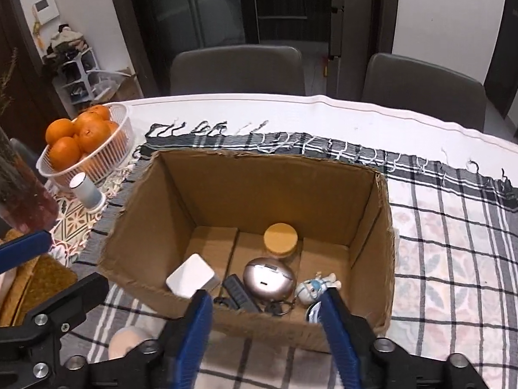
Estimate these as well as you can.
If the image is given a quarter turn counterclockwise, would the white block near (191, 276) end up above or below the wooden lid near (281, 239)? below
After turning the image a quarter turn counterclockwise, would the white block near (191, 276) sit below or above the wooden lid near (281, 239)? below
